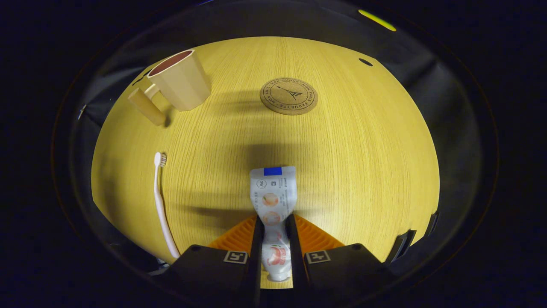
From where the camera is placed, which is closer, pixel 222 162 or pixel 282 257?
pixel 282 257

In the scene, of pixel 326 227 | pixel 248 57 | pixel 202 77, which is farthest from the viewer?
pixel 248 57

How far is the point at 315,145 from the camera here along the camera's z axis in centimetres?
16.6

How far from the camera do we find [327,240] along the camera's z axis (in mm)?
83

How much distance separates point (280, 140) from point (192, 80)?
163mm

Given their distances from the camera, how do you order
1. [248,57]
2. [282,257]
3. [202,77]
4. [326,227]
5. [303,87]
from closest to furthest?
1. [282,257]
2. [326,227]
3. [202,77]
4. [303,87]
5. [248,57]

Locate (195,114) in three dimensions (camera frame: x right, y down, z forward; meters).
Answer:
(-0.124, -0.078, 0.179)

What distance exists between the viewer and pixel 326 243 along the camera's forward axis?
3.12 inches

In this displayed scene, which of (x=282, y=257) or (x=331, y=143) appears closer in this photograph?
(x=282, y=257)

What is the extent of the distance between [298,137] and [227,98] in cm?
13.0

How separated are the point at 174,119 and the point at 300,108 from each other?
0.203 metres

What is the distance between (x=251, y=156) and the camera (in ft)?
0.524

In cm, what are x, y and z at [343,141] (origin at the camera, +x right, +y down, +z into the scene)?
(9.6, -2.5, 16.9)

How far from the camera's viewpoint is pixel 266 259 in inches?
4.06

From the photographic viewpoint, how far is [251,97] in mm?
187

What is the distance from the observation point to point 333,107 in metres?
0.186

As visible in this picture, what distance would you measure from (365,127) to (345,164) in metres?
0.085

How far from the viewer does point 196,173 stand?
152 millimetres

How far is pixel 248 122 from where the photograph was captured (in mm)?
174

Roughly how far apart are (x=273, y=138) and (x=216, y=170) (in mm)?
82

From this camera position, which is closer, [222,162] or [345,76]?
[222,162]

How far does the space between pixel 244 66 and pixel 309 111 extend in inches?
7.01

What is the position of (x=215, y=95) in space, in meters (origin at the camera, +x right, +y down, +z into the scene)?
(-0.096, -0.118, 0.190)
